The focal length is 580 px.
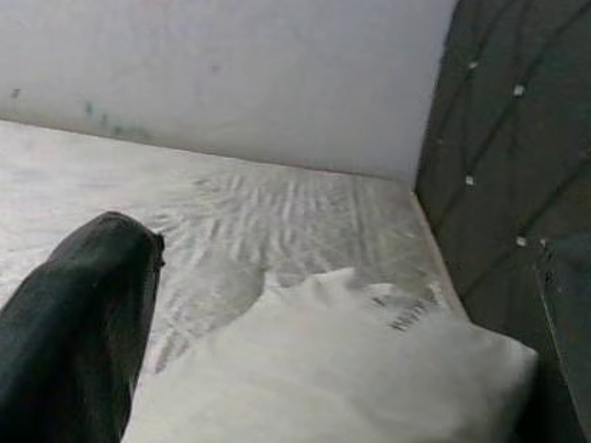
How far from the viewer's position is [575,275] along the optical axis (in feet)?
0.297

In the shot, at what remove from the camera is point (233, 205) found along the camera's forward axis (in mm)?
1177

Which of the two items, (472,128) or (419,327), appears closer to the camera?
(419,327)

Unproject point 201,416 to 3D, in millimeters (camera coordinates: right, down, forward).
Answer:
(-71, 148, 446)

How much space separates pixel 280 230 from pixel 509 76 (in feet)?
1.573

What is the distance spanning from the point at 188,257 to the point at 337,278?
1.103 feet

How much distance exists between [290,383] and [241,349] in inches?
3.17

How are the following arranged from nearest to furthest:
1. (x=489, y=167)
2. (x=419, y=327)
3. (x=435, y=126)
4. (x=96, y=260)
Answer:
(x=96, y=260), (x=419, y=327), (x=489, y=167), (x=435, y=126)

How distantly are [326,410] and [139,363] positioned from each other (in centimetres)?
39.1

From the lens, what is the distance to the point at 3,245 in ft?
3.016

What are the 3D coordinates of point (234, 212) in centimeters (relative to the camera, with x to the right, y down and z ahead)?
(-11.8, -1.7, 114.9)

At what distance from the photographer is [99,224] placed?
9.1 cm

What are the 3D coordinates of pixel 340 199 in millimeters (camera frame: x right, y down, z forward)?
(99, -46, 1267)

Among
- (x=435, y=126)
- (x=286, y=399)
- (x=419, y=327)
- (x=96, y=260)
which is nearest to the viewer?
(x=96, y=260)

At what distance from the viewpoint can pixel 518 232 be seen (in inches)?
29.97

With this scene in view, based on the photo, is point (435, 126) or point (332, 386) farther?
point (435, 126)

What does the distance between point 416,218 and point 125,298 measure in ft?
3.863

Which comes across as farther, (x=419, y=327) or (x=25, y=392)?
(x=419, y=327)

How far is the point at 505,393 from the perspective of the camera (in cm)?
56.7

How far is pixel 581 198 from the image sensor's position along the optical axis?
0.616 m

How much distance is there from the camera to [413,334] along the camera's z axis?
58.4 centimetres

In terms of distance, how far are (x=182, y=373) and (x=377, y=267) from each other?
0.560m

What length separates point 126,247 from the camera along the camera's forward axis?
0.087 metres
